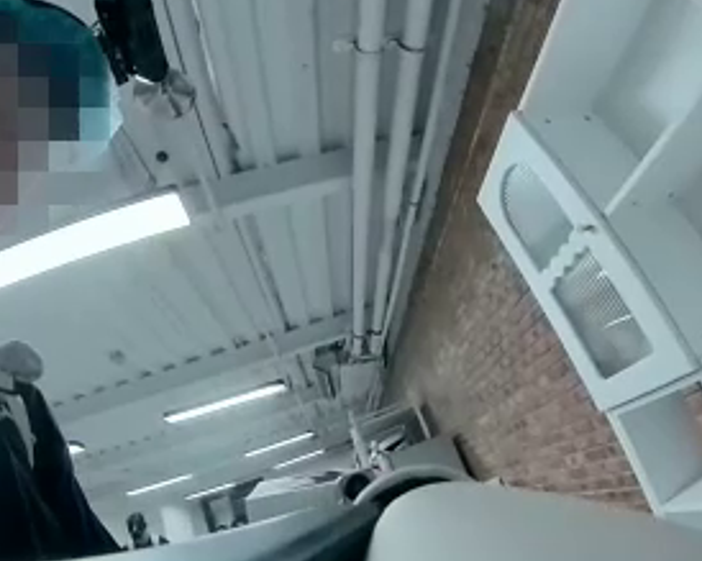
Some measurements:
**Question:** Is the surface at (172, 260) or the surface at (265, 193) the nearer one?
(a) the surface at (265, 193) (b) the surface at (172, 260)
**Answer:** a

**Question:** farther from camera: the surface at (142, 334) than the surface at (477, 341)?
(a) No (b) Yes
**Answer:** b

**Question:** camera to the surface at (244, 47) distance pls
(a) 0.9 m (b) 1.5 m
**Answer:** b

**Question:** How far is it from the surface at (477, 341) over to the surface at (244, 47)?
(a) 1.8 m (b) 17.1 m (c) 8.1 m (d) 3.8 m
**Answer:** a

